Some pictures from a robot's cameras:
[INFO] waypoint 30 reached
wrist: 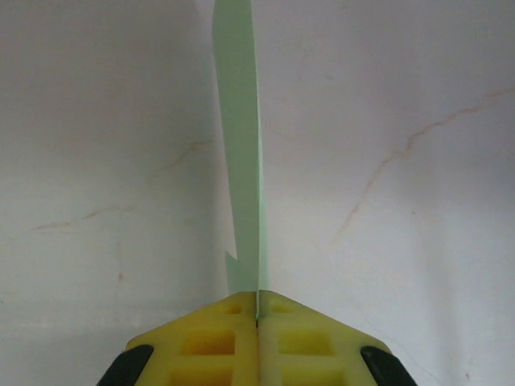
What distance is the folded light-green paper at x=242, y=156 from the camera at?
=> about 18.0 centimeters
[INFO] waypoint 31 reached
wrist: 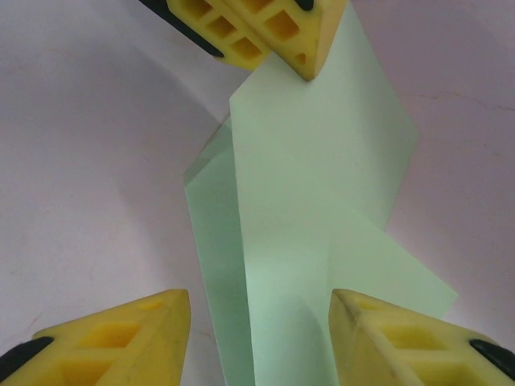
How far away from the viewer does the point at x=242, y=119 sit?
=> about 10.9 centimeters
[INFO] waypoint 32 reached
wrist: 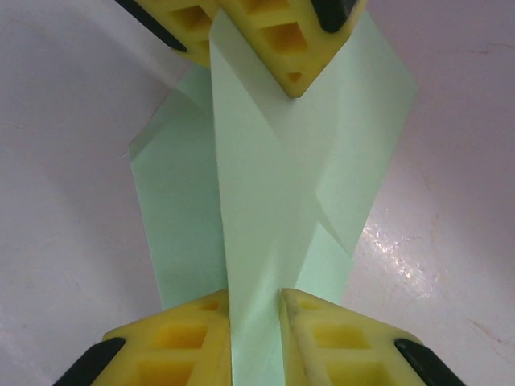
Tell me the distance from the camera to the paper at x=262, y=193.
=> about 10.7 centimeters
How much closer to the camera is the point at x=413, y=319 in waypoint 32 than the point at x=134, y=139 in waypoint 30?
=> 3.8 centimeters
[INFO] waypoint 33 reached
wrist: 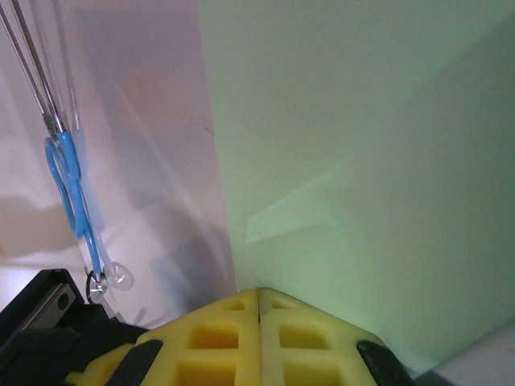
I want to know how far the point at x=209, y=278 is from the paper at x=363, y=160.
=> about 9.0 centimeters
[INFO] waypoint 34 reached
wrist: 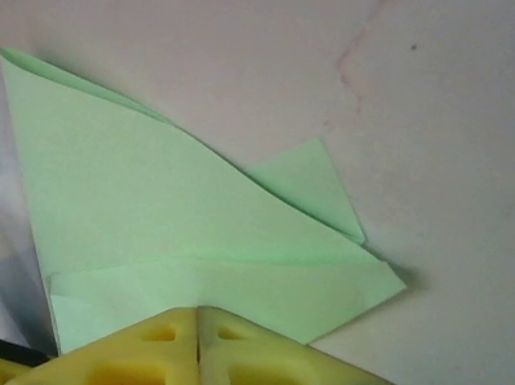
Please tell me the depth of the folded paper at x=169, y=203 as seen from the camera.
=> about 9.1 centimeters
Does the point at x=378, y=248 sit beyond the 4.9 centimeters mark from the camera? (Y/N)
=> Y
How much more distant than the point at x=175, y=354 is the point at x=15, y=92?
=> about 4.0 centimeters
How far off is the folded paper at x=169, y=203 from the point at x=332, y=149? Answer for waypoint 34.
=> about 3.8 centimeters
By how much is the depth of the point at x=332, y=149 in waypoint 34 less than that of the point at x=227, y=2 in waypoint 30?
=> 10.7 centimeters
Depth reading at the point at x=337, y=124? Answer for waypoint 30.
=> about 20.0 centimeters
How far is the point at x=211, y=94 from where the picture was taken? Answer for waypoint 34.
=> about 7.3 centimeters
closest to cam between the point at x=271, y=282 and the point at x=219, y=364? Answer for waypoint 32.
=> the point at x=219, y=364
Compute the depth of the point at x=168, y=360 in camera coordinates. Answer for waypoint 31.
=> about 7.5 centimeters
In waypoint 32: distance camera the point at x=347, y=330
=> about 7.1 centimeters
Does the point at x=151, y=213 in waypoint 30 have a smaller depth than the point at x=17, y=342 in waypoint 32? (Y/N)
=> N
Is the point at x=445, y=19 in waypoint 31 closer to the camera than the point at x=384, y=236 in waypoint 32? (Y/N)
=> N
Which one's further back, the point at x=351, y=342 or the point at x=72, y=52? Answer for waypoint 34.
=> the point at x=72, y=52
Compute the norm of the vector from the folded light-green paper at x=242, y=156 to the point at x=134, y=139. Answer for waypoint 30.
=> about 5.5 centimeters
